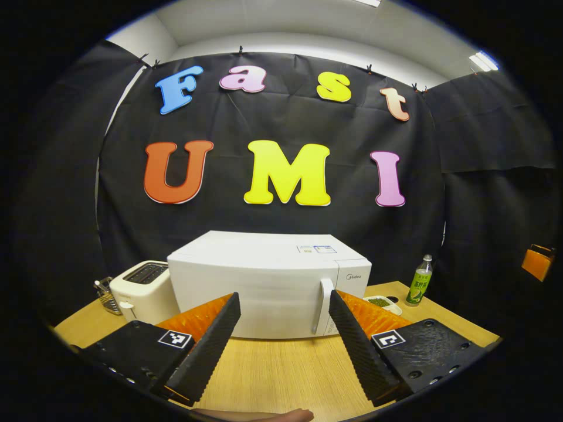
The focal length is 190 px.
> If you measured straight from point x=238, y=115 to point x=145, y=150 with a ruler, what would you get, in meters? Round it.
0.46 m.
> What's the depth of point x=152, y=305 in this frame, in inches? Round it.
11 in.
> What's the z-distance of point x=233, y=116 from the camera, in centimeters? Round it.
72 cm.
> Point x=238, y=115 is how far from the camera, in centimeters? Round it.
73 cm.
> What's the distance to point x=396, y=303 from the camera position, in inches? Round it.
19 in.
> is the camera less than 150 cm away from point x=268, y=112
Yes.
